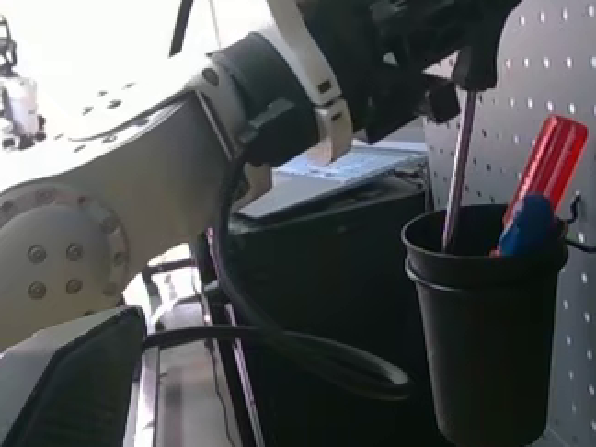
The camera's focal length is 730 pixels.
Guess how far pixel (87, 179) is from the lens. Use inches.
roughly 9 in
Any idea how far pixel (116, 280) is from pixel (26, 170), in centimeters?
roughly 4 cm
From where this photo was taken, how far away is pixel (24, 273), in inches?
roughly 8 in
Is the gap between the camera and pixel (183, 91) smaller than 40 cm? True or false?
true
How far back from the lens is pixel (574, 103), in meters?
roughly 0.37 m
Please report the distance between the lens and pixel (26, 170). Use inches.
roughly 9 in
